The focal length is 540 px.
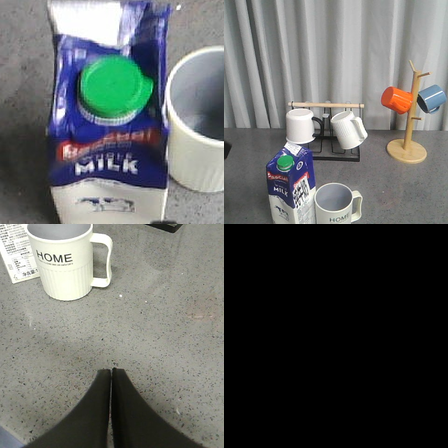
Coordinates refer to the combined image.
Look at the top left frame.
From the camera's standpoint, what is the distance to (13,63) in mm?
515

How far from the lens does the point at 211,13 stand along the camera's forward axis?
1.769 feet

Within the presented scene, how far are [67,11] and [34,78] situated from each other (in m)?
0.229

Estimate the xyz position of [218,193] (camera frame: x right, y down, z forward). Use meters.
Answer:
(0.088, 0.067, 0.440)

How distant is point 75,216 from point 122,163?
0.094 metres

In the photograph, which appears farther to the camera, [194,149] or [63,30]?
[194,149]

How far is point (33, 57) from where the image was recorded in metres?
0.518

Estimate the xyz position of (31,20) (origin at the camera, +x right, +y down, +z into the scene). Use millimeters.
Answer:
(-78, -89, 540)

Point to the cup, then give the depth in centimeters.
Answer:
(222,115), 45.5 centimeters

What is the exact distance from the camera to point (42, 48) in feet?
1.717

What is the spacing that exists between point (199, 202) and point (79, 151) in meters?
0.178

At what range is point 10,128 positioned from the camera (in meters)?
0.480

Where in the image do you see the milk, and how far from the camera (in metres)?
(106,145), 0.287 metres

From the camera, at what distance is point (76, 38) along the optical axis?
0.278 metres

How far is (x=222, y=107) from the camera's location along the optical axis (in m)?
0.447

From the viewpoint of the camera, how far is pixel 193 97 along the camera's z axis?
438 millimetres

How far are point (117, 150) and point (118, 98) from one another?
1.57 inches
